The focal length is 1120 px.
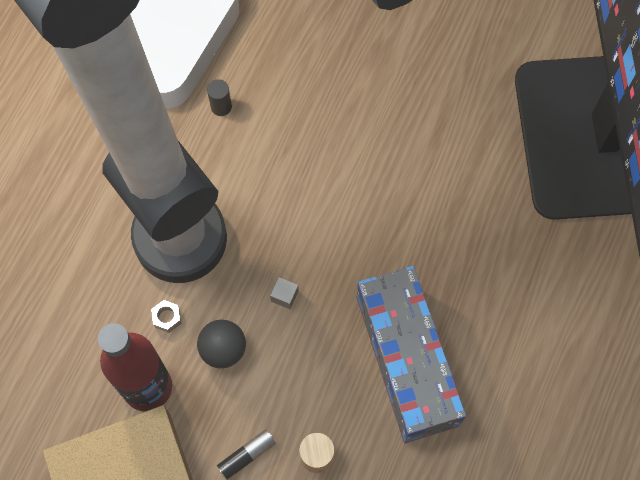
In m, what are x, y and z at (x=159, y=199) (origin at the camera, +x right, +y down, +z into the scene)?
(-0.167, -0.042, 1.171)

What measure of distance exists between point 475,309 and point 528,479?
0.690 ft

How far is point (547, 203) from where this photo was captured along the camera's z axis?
140.2 cm

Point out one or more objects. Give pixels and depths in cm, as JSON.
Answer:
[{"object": "cylinder", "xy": [316, 452], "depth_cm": 126.4}, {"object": "ball", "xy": [221, 344], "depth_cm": 129.5}]

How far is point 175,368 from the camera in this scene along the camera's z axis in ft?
4.407

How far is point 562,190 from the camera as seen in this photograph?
1408mm

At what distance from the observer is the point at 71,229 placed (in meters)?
1.403

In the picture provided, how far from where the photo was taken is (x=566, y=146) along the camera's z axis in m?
1.428

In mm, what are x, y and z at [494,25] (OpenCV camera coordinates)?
(233, -286, 1497)

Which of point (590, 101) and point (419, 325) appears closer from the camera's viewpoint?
point (419, 325)

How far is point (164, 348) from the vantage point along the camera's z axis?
1.351 metres

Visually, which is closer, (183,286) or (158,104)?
(158,104)

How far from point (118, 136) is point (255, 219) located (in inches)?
15.94

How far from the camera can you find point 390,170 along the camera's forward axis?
1.428 metres

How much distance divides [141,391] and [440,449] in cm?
35.5

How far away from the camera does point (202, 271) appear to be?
1360 millimetres

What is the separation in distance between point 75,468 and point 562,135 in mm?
722

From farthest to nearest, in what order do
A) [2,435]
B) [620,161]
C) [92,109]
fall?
[620,161] > [2,435] > [92,109]
